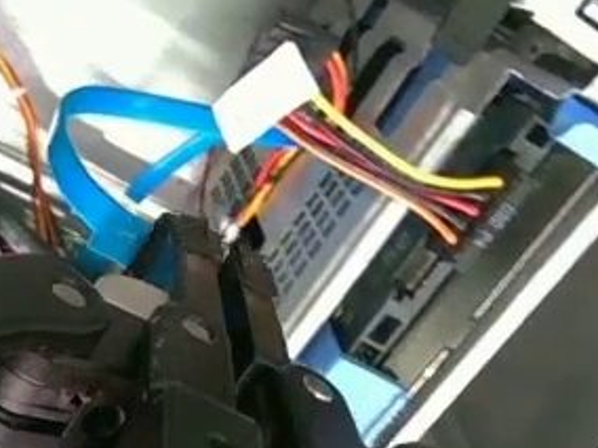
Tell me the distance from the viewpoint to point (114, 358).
Approximately 11.5 cm
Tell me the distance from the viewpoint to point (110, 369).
Approximately 11.3 cm
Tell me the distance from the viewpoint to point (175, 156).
Approximately 28.0 cm
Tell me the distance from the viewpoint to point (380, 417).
Approximately 21.0 cm
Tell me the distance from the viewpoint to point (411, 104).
Approximately 22.0 cm
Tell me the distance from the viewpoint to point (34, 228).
Approximately 27.7 cm
